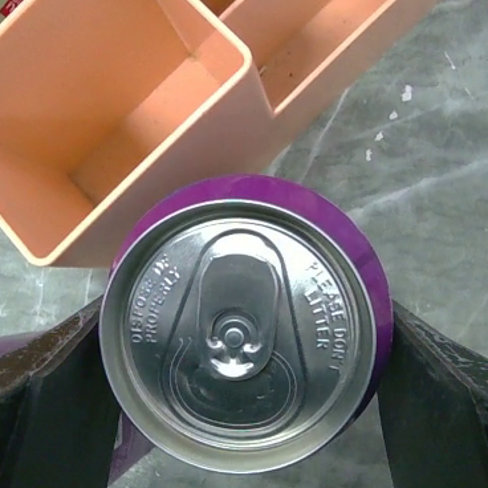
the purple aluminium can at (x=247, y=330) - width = 6.1 cm
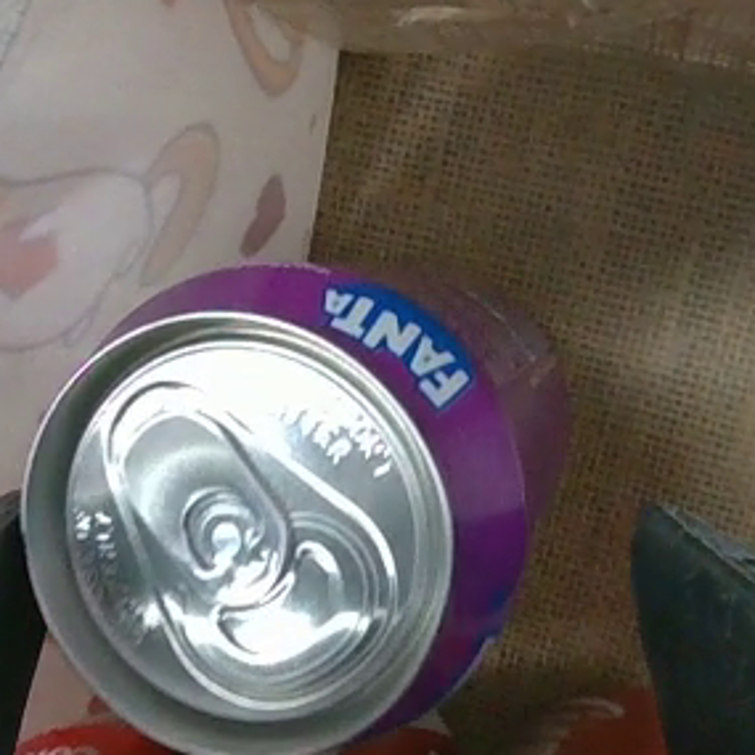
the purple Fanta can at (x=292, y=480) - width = 5.9 cm
